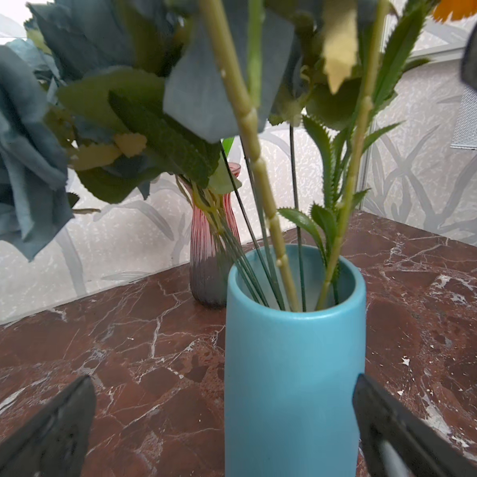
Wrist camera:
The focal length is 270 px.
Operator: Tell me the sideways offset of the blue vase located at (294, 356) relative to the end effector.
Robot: Right by 3 cm
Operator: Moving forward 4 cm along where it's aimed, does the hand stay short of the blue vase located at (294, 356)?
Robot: No
